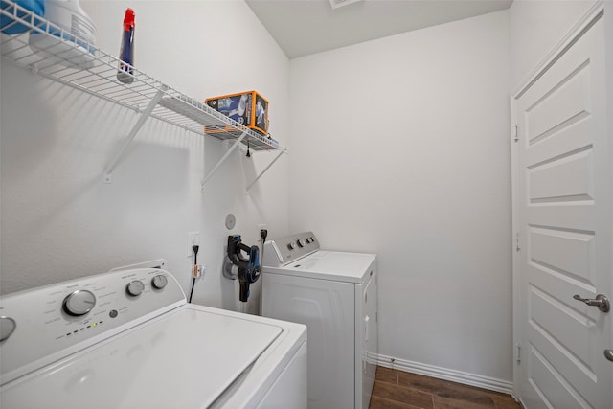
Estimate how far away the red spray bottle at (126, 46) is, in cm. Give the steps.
Edges: (127, 8), (124, 84)
Real size ≈ 26.6 cm
Size in pixels = √((127 − 124)² + (84 − 8)²) = 76 px
Focal length ≈ 240 px
Depth = focal length × real size / size in pixels = 240 × 26.6 / 76 = 84.0 cm
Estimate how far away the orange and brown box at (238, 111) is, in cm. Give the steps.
Edges: (204, 101), (268, 133)
Real size ≈ 39.5 cm
Size in pixels = √((268 − 204)² + (133 − 101)²) = 72 px
Depth = focal length × real size / size in pixels = 240 × 39.5 / 72 = 131.7 cm
